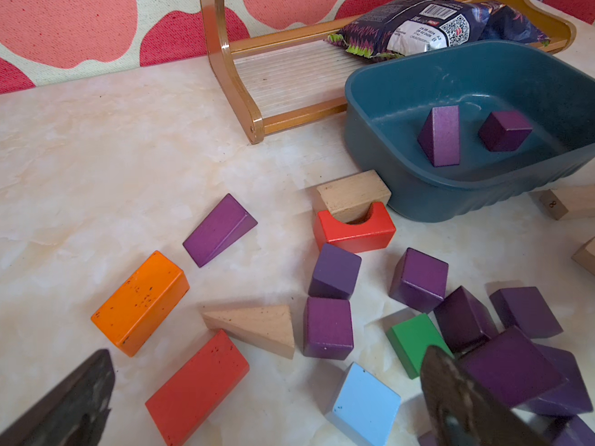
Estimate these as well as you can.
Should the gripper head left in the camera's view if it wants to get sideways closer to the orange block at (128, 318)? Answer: Yes
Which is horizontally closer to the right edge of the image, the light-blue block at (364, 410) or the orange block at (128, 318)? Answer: The light-blue block
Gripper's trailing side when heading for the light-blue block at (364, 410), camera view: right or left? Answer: Left
